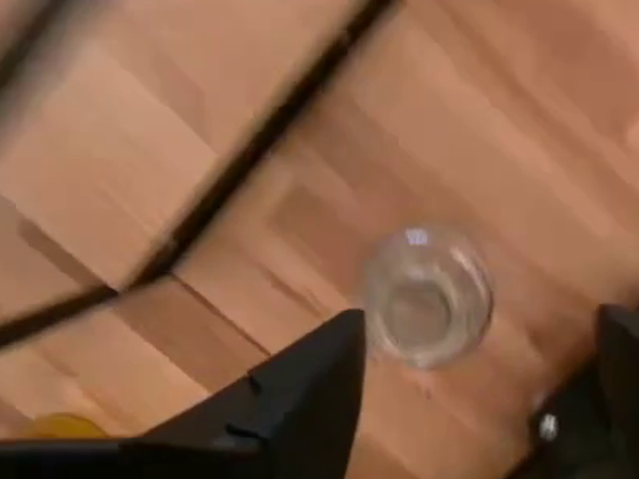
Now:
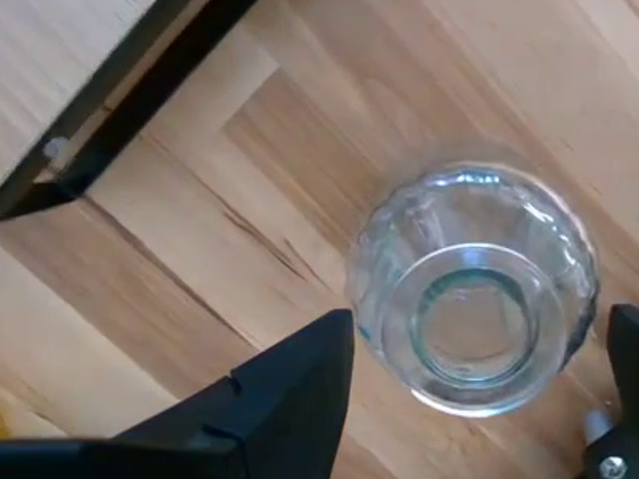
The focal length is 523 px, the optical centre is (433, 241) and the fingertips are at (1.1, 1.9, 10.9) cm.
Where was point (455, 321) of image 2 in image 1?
[412, 316]
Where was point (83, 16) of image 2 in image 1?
[184, 163]
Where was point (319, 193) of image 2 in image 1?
[330, 258]
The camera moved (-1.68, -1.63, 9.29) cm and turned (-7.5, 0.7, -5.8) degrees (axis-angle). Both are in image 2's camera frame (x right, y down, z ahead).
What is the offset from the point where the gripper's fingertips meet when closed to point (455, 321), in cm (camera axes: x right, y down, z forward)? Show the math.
In image 1: (412, 316)
Lens distortion: small
Without the rotation = (412, 316) rotated by (7.5, -0.7, 5.8) degrees = (402, 244)
Parallax in y = 244 - 321 = -77 px
Pixels from centre = 244 - 241 = 3 px
Depth = (focal length * move down - pixels from centre * move ahead) / parallax = (523 * (-1.63) - 3 * 9.29) / (-77) = (-852.49 - 27.87) / (-77) = -880.36 / (-77) = 11.4 cm
Right of the camera = (x - centre x) * depth / focal length = (455 - 433) * 11.4 / 523 = 0.5 cm
Down from the camera = (y - centre y) * depth / focal length = (321 - 241) * 11.4 / 523 = 1.7 cm
Offset = (right, down, depth) - fingertips = (0.5, 1.7, 11.4) - (1.1, 1.9, 10.9) = (-0.6, -0.2, 0.5) cm
Between the fingers? yes
